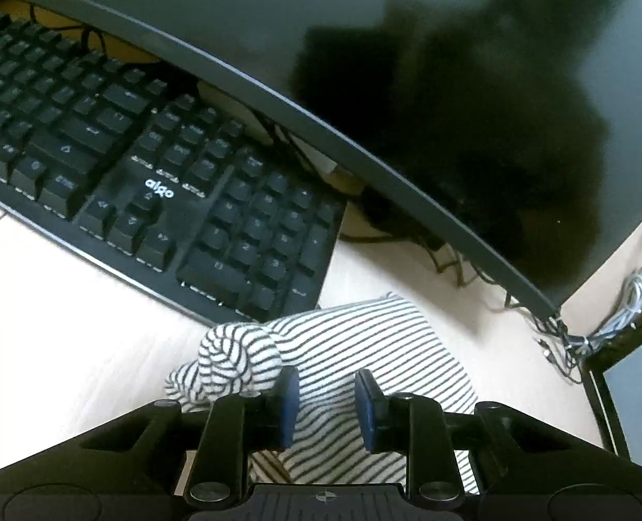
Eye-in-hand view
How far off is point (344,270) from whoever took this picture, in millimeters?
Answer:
About 316 millimeters
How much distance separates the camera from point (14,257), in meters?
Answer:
About 0.153 meters
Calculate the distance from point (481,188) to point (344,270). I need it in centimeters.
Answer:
About 13.1 centimeters
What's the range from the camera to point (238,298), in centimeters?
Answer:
About 19.7 centimeters
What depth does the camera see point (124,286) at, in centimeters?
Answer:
About 18.6 centimeters
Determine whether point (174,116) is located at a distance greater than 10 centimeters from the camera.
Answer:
Yes
